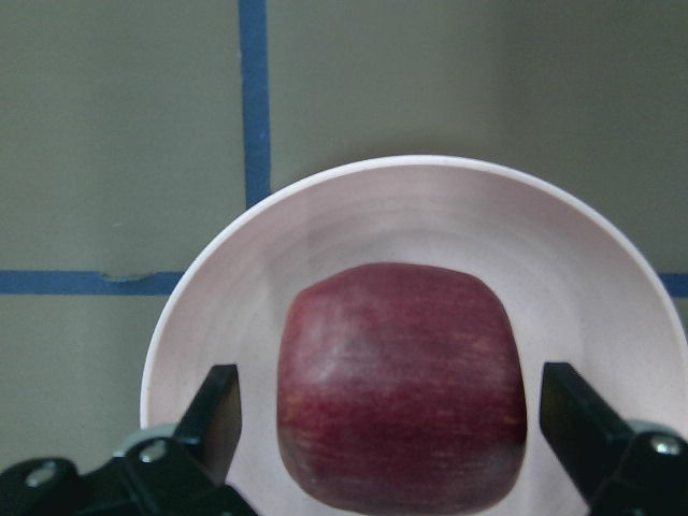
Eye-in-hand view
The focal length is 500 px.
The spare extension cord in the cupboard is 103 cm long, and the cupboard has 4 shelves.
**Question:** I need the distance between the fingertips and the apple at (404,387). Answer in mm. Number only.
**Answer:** 39

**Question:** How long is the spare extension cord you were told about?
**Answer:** 103 cm

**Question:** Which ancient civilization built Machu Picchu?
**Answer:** Machu Picchu was built by the Inca.

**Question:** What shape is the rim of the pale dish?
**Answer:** The rim of the dish is round.

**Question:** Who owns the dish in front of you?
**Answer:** I can't tell from the photo.

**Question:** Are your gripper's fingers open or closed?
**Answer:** My gripper's fingers are open, with a gap between them.

